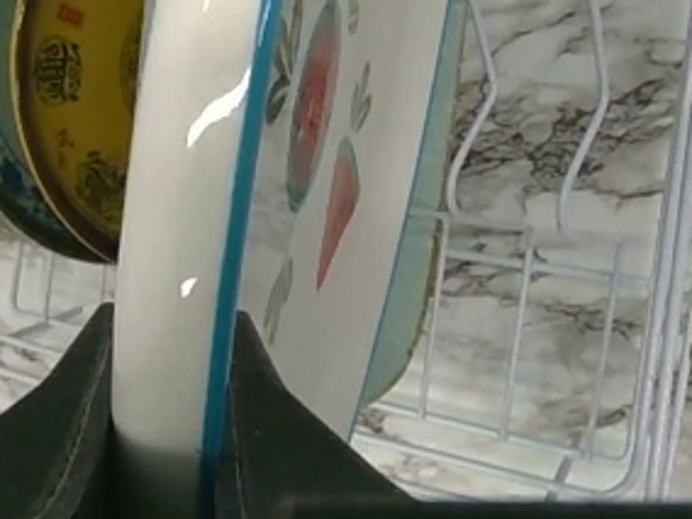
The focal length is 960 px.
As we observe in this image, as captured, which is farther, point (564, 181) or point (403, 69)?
point (564, 181)

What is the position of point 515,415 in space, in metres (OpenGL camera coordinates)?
(0.062, -0.058, -0.374)

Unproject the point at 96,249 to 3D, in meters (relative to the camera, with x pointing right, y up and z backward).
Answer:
(-0.082, 0.003, -0.308)

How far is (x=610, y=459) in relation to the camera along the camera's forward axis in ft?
1.113

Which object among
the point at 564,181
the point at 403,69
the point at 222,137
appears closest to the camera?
the point at 222,137

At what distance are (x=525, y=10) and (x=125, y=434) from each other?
298 millimetres

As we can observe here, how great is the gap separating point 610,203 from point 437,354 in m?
0.086

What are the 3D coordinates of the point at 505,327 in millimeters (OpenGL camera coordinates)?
(59, -25, -373)

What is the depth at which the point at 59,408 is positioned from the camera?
3.85 inches

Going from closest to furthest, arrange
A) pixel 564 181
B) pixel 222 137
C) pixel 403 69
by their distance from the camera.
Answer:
pixel 222 137 → pixel 403 69 → pixel 564 181

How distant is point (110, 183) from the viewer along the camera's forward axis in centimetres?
32.1

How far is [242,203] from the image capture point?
0.100 m

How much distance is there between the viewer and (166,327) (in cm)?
10.0

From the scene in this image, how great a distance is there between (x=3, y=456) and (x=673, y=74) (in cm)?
31.1

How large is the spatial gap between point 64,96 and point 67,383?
21.5 centimetres

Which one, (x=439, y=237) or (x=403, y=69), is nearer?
(x=403, y=69)

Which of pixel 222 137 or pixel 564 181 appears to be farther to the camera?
pixel 564 181

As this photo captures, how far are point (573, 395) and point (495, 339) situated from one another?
1.34 inches

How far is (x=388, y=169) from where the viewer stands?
0.264 metres

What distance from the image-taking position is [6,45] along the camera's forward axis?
11.22 inches

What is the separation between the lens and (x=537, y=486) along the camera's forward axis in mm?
372

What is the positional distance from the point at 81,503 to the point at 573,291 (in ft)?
0.990

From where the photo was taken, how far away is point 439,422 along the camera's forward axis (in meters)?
0.366
